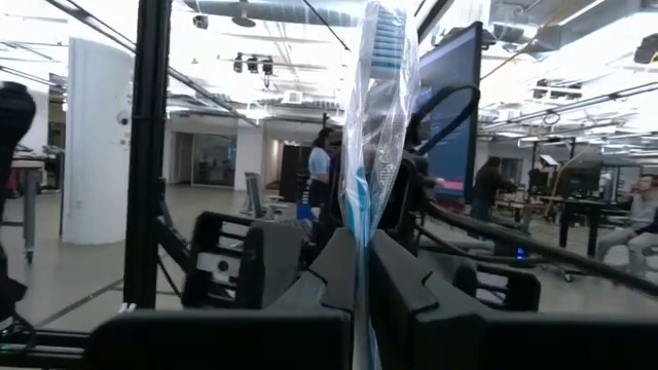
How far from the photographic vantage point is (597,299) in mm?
3414

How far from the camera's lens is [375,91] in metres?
0.112

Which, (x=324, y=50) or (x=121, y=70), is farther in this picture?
(x=324, y=50)

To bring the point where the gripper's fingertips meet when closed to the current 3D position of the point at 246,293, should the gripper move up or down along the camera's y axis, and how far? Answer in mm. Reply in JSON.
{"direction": "down", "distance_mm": 36}

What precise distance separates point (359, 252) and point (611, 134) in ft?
19.205

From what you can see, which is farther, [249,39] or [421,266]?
[249,39]

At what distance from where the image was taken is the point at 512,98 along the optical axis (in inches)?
179.69

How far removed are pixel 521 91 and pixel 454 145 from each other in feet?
15.011

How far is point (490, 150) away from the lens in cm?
471.4

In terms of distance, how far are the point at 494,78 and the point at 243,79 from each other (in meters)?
3.479

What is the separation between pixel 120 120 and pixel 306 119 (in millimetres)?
2392

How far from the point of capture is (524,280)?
0.564 ft

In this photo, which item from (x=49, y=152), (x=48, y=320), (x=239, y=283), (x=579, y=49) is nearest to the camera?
(x=239, y=283)

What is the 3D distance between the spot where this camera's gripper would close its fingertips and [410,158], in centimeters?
10.1

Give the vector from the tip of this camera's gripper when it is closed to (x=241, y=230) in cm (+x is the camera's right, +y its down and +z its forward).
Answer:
(-6.2, 0.8, 8.8)

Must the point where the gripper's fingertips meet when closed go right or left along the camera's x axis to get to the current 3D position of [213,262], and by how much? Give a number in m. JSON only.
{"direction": "left", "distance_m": 0.077}

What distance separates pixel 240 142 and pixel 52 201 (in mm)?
2783

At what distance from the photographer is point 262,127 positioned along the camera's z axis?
500.0cm

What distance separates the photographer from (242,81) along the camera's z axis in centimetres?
484.1

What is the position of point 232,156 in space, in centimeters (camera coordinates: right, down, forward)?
(-142.9, -44.4, 500.6)

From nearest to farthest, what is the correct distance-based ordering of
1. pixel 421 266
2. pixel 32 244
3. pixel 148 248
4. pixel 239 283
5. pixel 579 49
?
pixel 421 266 → pixel 239 283 → pixel 148 248 → pixel 32 244 → pixel 579 49

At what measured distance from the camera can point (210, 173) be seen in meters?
5.021

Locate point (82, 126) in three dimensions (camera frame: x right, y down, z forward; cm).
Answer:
(-261.9, -63.5, 353.5)

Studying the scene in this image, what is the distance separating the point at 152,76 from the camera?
0.472 metres

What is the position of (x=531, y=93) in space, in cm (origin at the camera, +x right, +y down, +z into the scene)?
(278.0, -128.2, 455.8)

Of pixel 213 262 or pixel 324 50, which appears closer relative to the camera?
pixel 213 262

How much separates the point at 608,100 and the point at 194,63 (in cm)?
568.8
